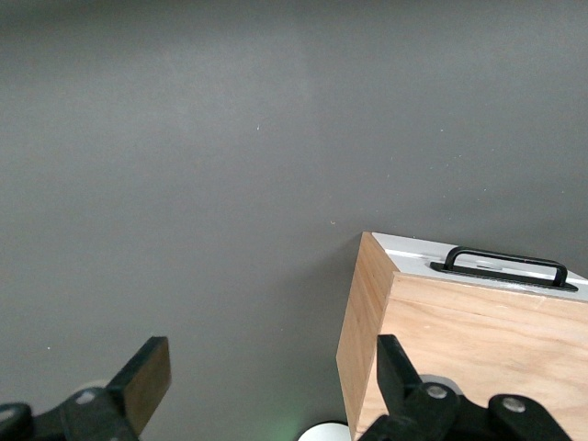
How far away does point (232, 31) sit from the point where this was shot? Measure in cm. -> It's roughly 56 centimetres from the lens.
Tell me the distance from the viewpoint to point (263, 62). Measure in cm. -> I'd say 57 centimetres.
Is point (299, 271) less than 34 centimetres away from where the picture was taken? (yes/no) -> No
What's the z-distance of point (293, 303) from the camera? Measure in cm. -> Looks like 66 centimetres.
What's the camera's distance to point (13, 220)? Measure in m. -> It's about 0.63 metres away.
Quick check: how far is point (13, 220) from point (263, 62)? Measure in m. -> approx 0.52 metres
